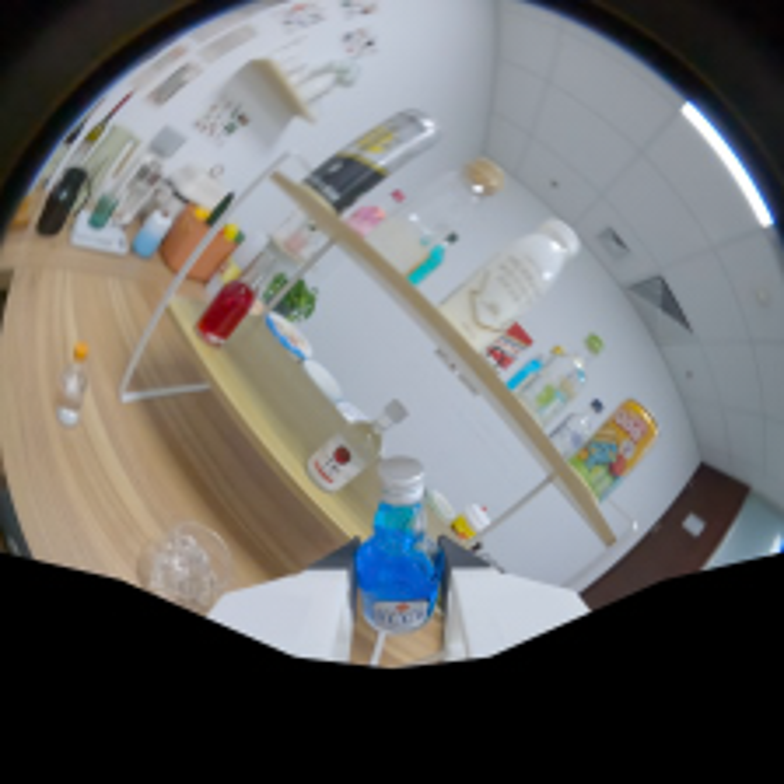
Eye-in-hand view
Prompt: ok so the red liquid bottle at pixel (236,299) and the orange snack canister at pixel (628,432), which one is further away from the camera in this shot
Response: red liquid bottle

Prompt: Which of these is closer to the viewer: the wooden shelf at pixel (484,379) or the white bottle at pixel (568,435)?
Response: wooden shelf

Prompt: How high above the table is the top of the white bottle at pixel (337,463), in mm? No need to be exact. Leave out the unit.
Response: 233

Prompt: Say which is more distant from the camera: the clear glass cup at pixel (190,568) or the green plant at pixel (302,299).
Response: green plant

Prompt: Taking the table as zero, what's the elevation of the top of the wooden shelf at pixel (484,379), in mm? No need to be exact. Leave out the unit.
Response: 327

